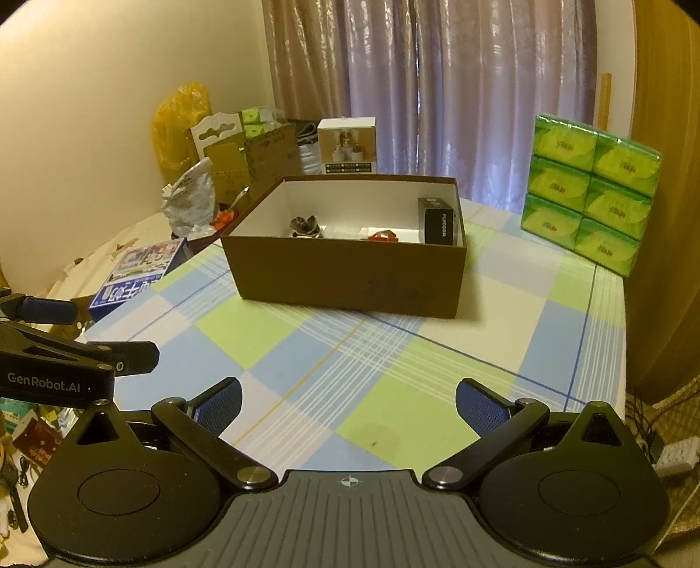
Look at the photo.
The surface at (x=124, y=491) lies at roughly 4.3 centimetres from the camera.
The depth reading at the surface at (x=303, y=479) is 5.7 centimetres.
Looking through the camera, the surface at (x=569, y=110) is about 95.4 centimetres away.
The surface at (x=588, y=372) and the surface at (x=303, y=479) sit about 43.9 centimetres from each other.
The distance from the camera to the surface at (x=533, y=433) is 7.3 centimetres.
